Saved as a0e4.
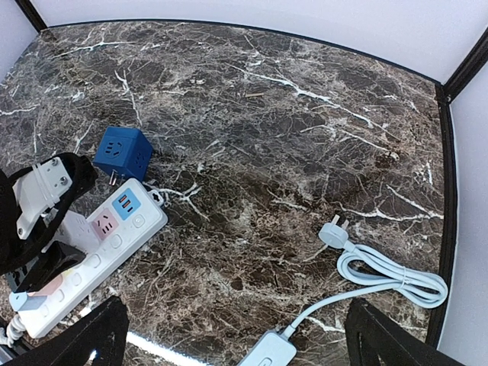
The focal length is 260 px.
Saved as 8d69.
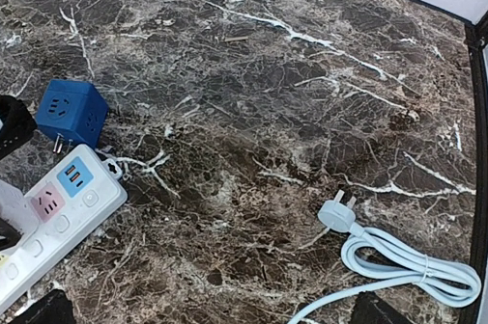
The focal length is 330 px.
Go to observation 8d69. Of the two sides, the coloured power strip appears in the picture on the left.
